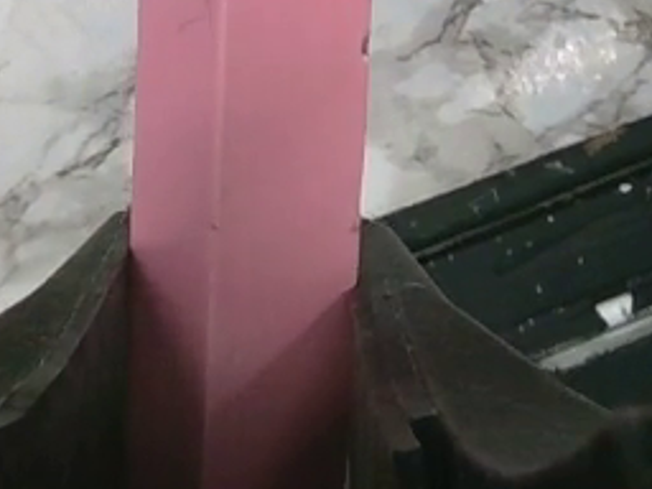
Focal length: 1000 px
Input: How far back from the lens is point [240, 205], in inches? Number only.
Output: 4.6
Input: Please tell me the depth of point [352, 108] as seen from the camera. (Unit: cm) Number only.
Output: 12.1
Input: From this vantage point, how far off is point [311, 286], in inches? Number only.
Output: 4.8
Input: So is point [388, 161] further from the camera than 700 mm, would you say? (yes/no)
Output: no
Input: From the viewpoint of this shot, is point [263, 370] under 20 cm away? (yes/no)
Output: yes
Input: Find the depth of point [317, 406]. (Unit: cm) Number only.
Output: 12.5
